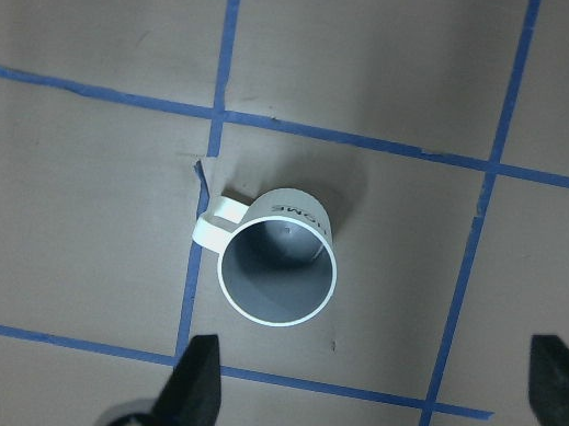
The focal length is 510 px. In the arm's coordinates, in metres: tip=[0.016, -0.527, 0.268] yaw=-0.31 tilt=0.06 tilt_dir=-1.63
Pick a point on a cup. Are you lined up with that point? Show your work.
Cup: pixel (276, 264)
Where the gripper would land: (342, 174)
Offset right in the picture ≈ -0.060 m
Offset up in the picture ≈ -0.079 m
Picture right, in the arm's axes = (cos(yaw), sin(yaw)) = (cos(-0.31), sin(-0.31)) = (0.952, -0.305)
Picture up, in the arm's axes = (-sin(yaw), cos(yaw)) = (0.305, 0.952)
Move = offset right · picture right + offset up · picture up = -0.060 · (0.952, -0.305) + (-0.079) · (0.305, 0.952) = (-0.081, -0.057) m
Target = tip + move = (0.016, -0.527) + (-0.081, -0.057) = (-0.065, -0.584) m
Length of the move = √((-0.081)² + (-0.057)²) = 0.099 m
Lined up (within 0.02 m)? 0.099 ≥ 0.02, so no
